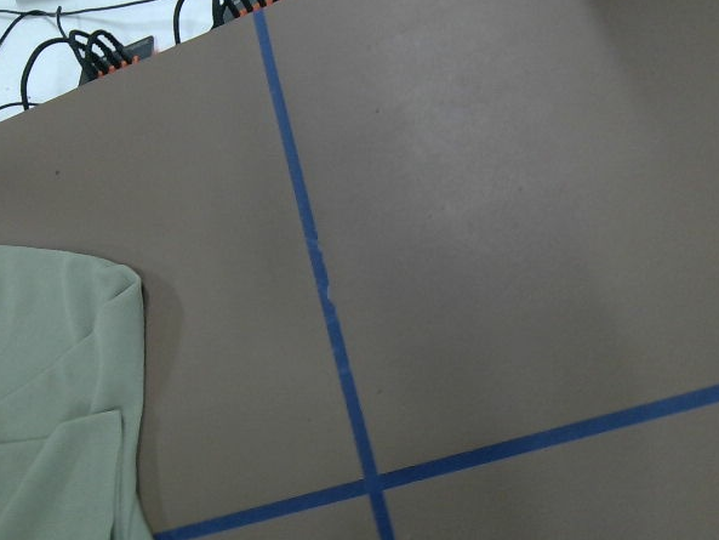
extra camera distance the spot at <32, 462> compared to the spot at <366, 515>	7.0 cm
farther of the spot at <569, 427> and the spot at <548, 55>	the spot at <548, 55>
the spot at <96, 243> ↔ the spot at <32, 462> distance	18.1 cm
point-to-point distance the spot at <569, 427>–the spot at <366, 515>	14.2 cm
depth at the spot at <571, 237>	37.9 cm
